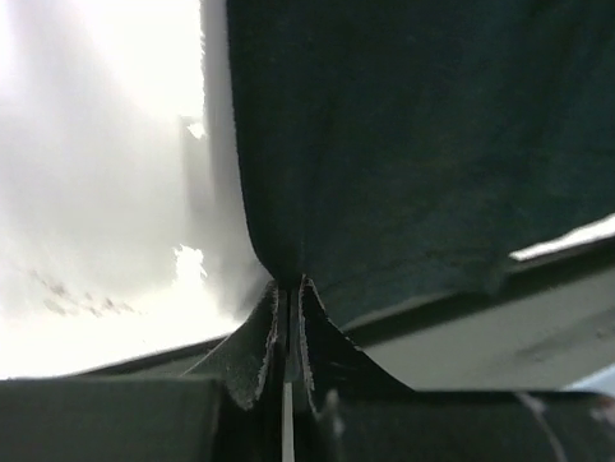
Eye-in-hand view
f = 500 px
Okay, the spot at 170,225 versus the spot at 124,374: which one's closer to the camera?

the spot at 170,225

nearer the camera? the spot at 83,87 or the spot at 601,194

the spot at 83,87

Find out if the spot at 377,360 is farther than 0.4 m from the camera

no

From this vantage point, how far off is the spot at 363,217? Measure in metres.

0.167 m

